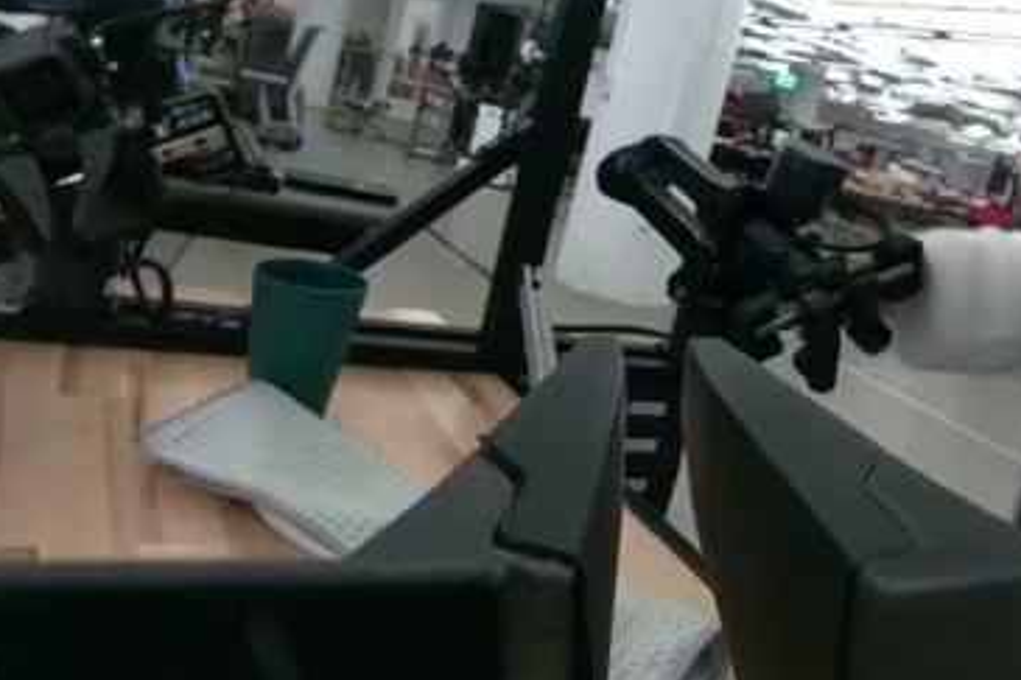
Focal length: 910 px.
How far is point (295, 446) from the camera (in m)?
0.588
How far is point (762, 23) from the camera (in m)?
5.352
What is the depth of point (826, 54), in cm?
523.9
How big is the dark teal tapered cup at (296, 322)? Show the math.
Actual size ≈ 9.7 cm
Edge pixels: (275, 384), (318, 262)
Apparent size = √((318 - 275)² + (384 - 262)²) = 129 px
